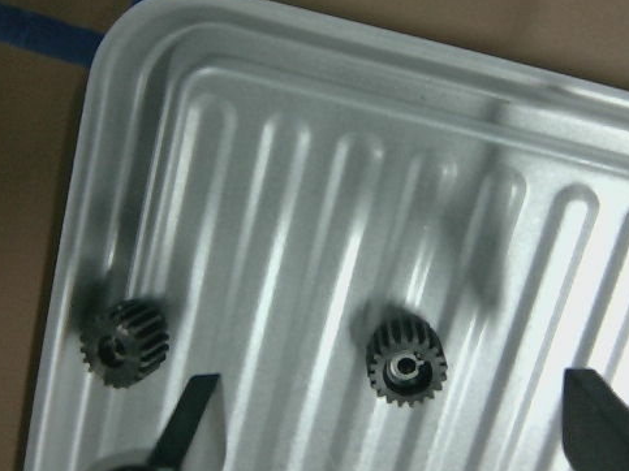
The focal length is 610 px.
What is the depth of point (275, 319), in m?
0.174
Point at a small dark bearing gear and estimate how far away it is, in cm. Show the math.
Pixel: (124, 340)
Opposite edges: (108, 310), (144, 376)
Span in the image = √((144 − 108)² + (376 − 310)²) = 75 px
Actual span ≈ 2.0 cm
Depth = focal length × actual span / span in the image = 610 × 2.0 / 75 = 16.3 cm
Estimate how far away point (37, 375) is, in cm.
18.1
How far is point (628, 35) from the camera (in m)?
0.159
